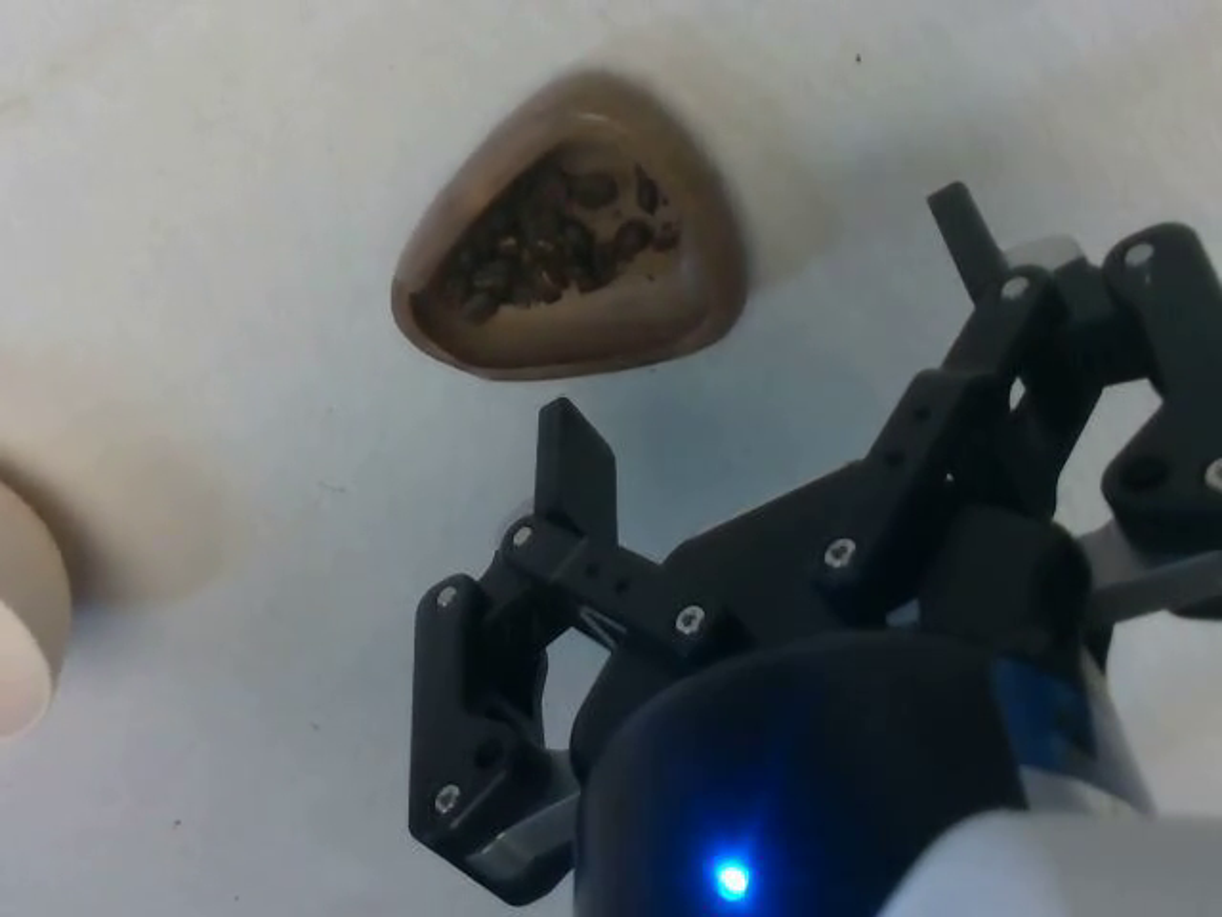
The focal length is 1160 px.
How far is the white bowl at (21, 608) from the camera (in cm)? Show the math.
Real span ~ 7.0 cm
Opposite edges: (36, 514), (36, 721)
Span in the image = 721 - 514 = 207 px
Distance from the camera = focal length * real span / span in the image = 1160 * 7.0 / 207 = 39.2 cm
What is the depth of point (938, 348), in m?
0.324
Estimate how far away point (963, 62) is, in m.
0.271
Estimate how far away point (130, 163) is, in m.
0.313
